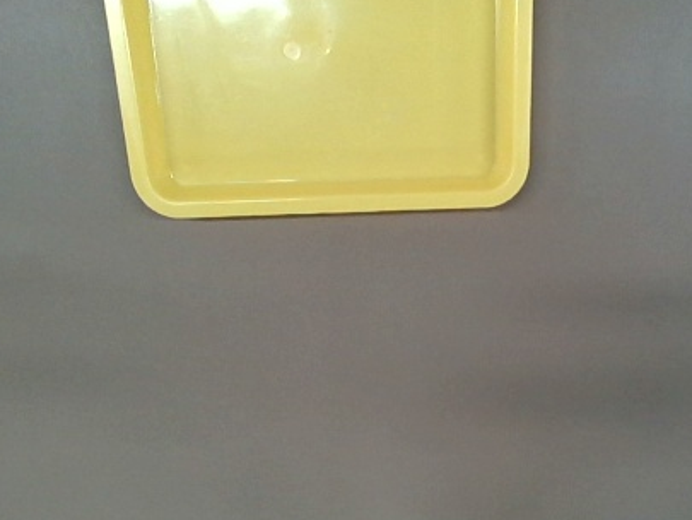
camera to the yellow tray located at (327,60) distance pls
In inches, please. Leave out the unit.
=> 22.5
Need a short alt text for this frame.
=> Yellow tray on a plain grey surface
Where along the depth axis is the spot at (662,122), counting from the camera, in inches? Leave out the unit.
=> 22.0
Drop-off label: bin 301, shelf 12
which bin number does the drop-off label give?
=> The label gives bin 301.
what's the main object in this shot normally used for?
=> It's normally used for holding or carrying small items.
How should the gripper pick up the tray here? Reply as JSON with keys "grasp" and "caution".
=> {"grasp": "pinch the raised rim", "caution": "keep it level while lifting"}
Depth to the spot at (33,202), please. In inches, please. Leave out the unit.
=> 24.4
